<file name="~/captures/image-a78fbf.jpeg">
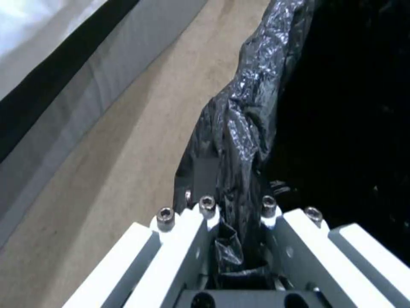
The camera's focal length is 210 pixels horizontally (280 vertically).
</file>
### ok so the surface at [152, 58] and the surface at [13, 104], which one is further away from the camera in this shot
the surface at [152, 58]

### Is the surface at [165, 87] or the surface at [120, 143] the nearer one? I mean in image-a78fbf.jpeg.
the surface at [120, 143]

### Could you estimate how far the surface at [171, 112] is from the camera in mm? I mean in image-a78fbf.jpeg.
669 millimeters

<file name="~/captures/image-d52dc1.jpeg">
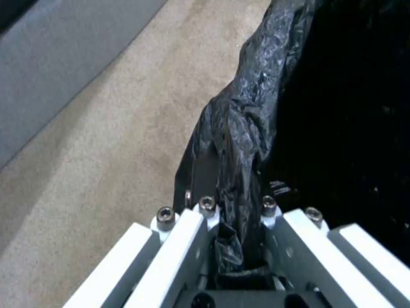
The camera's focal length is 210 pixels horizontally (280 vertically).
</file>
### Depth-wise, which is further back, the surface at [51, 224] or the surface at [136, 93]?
the surface at [136, 93]

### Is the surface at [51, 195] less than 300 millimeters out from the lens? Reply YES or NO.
NO

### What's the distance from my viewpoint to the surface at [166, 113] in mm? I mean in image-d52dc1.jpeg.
534 millimeters

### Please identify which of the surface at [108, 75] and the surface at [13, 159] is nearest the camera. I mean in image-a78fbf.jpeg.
the surface at [13, 159]

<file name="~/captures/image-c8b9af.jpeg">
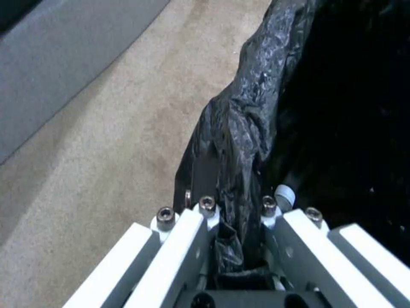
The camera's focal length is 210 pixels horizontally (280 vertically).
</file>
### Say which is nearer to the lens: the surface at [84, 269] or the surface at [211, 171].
the surface at [211, 171]

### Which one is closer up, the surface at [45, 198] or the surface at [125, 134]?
the surface at [45, 198]

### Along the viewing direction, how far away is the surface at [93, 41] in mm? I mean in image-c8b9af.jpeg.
515 millimeters

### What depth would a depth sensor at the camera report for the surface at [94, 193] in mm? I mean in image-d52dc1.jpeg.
434 millimeters

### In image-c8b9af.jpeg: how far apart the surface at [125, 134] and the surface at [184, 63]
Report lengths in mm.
250 millimeters

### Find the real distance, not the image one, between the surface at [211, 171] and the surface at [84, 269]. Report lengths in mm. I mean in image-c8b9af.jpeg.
381 millimeters

